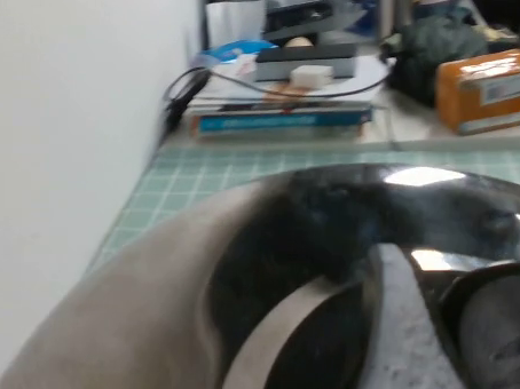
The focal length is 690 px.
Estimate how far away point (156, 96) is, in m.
1.194
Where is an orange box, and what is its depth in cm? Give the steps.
Pixel: (488, 93)
Endpoints: (486, 55), (500, 127)
Size in the image = √((500 − 486)² + (127 − 55)²) = 73 px
Actual size ≈ 12.2 cm
Depth = focal length × actual size ÷ size in the image = 690 × 12.2 ÷ 73 = 115.3 cm
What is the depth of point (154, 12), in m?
1.181
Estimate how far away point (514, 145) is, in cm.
104.9
